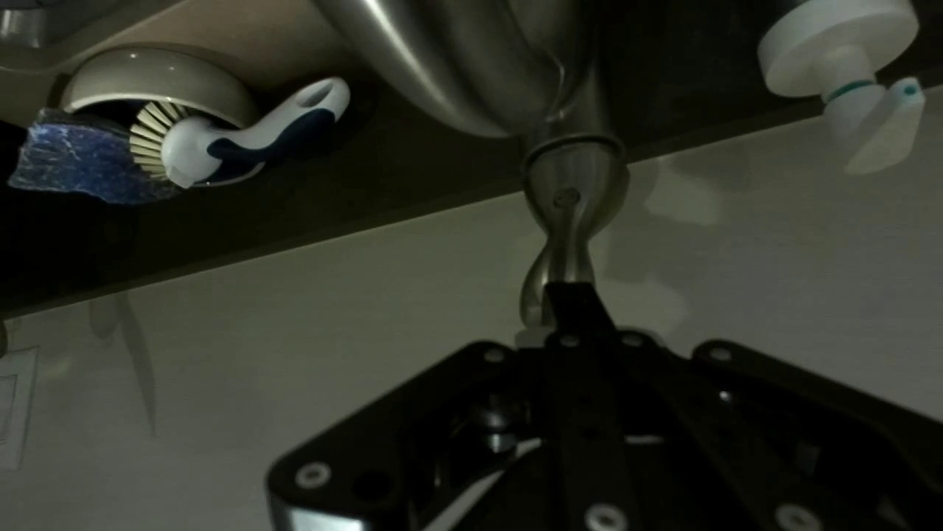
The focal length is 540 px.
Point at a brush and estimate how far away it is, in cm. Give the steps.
Position in the image: (188, 152)
Edges: (131, 151), (334, 123)
Size in the image = √((334 - 131)² + (151 - 123)²) = 205 px
Physical size ≈ 14.2 cm
Depth = focal length · physical size / size in the image = 540 · 14.2 / 205 = 37.4 cm
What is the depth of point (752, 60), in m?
0.310
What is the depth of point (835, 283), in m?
0.294
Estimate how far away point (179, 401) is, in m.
0.467
